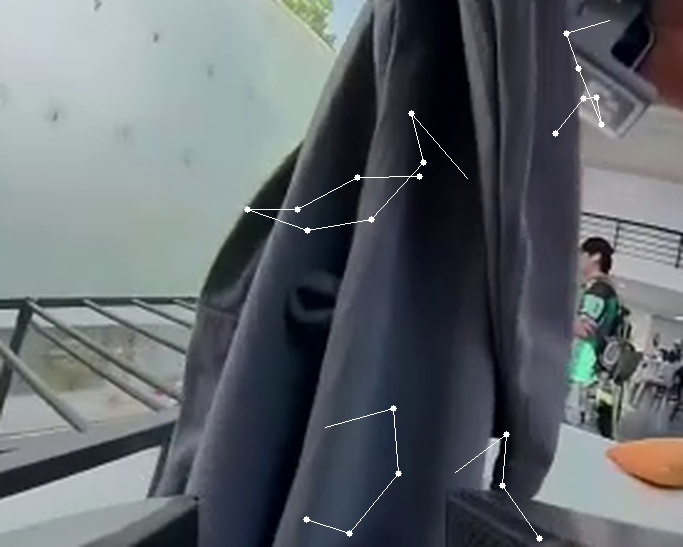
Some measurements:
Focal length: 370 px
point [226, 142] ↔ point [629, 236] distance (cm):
725.3
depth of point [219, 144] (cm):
118.9
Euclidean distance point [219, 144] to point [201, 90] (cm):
18.3
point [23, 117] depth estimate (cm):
69.5
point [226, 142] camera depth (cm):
121.1
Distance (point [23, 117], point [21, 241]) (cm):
29.6
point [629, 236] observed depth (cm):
585.0
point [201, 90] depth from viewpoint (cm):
109.2
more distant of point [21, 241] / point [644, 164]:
point [644, 164]
